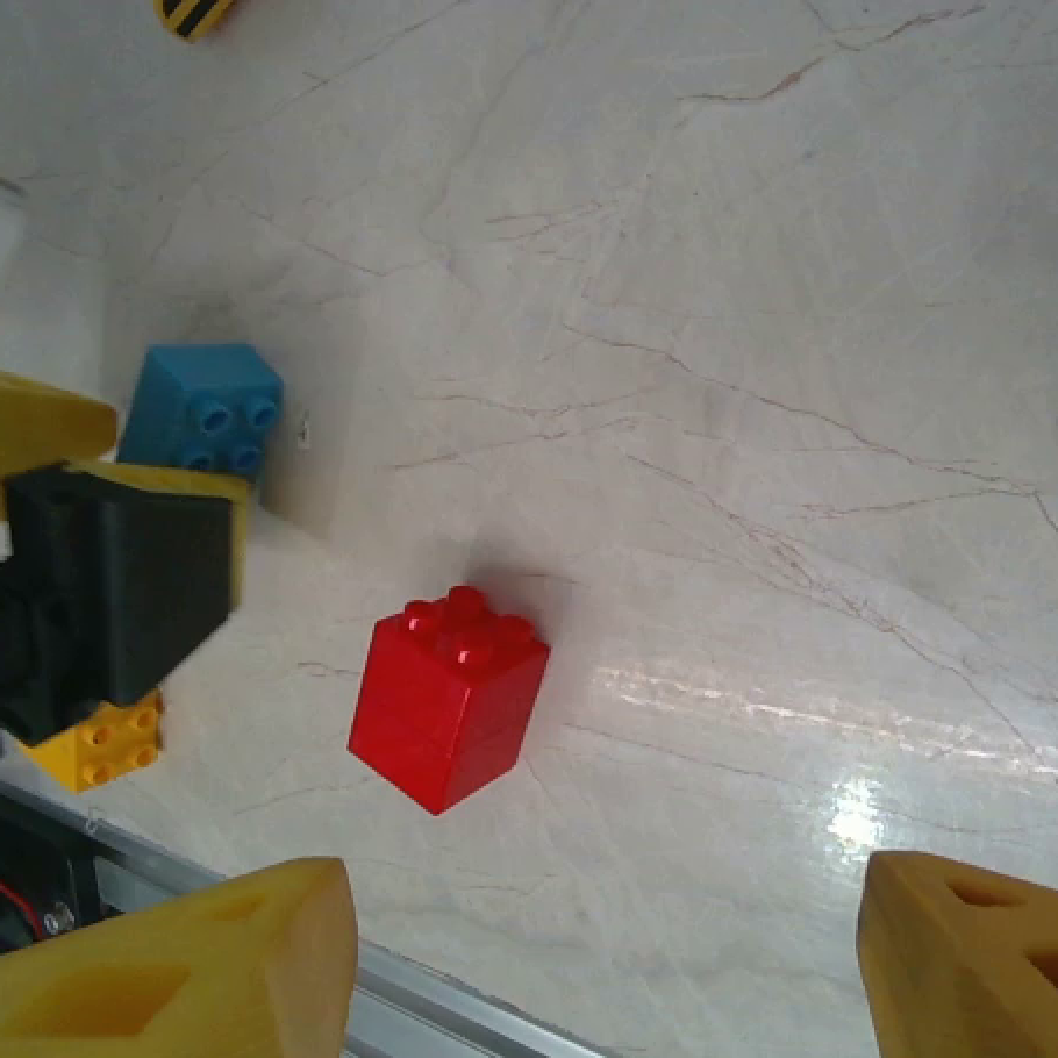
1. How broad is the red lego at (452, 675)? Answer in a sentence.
To grasp the red lego at (452, 675), the gripper must open about 1.6 in.
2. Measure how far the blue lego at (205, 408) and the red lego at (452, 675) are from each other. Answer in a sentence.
Taking depth into account, the blue lego at (205, 408) and the red lego at (452, 675) are 4.1 in apart.
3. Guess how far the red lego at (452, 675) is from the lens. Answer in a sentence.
The red lego at (452, 675) is at a depth of 8.1 in.
